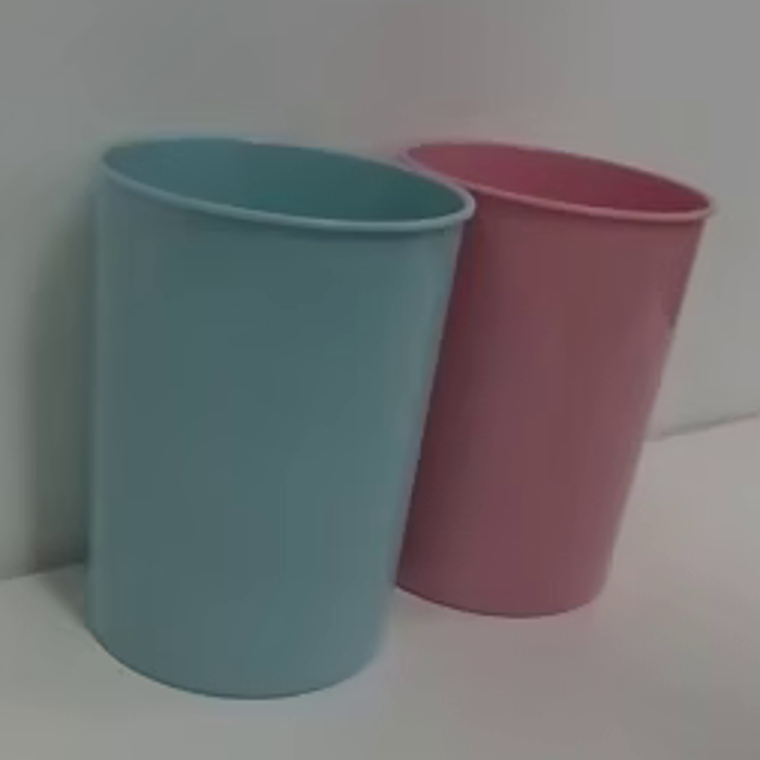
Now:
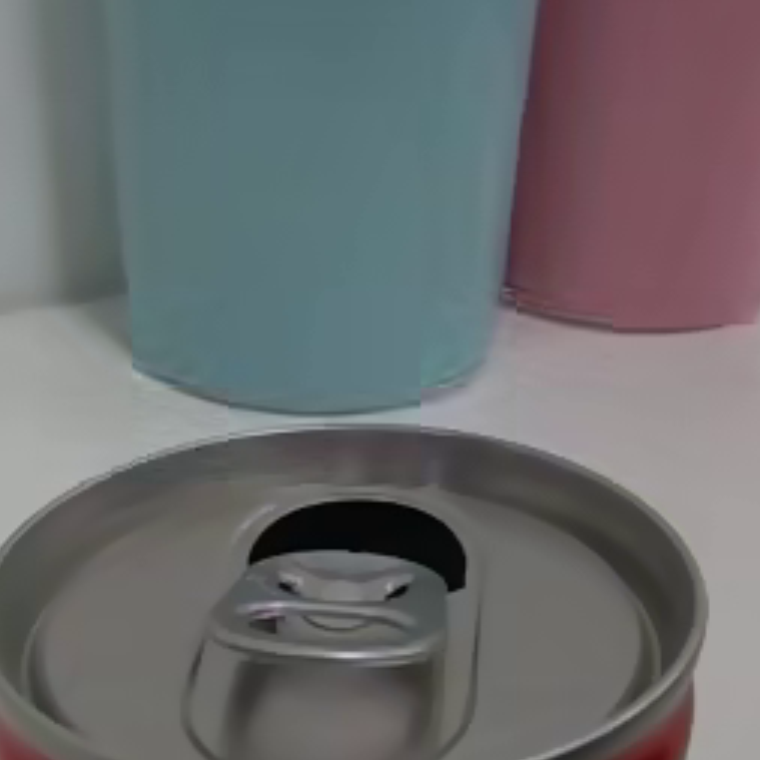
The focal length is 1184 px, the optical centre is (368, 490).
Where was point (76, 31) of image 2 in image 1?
[62, 367]
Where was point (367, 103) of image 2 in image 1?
[301, 480]
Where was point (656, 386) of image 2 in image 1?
[514, 672]
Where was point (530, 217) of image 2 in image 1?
[419, 523]
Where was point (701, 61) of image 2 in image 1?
[555, 424]
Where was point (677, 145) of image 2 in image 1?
[536, 481]
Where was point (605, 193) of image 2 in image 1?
[479, 512]
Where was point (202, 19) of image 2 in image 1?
[179, 416]
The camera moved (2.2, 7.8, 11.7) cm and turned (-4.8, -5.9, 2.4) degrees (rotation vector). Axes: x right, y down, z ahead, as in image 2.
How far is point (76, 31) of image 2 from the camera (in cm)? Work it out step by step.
Same point in image 1: (62, 367)
Lens distortion: small
Corrected for the turn = (62, 367) rotated by (4.8, 5.9, -2.4) degrees = (180, 280)
Shift in y = 280 − 31 = 249 px
Pixels from centre = 280 − 490 = -210 px
Depth = (focal length × move down − pixels from centre × move ahead) ÷ shift = (1184 × 7.8 − (-210) × 11.7) ÷ 249 = (9235.2 − (-2457)) ÷ 249 = 11692.2 ÷ 249 = 47.0 cm
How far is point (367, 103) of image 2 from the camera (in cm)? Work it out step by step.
Same point in image 1: (301, 480)
Lens distortion: small
Corrected for the turn = (301, 480) rotated by (4.8, 5.9, -2.4) degrees = (421, 381)
Shift in y = 381 − 103 = 278 px
Pixels from centre = 381 − 490 = -109 px
Depth = (focal length × move down − pixels from centre × move ahead) ÷ shift = (1184 × 7.8 − (-109) × 11.7) ÷ 278 = (9235.2 − (-1275.3)) ÷ 278 = 10510.5 ÷ 278 = 37.8 cm
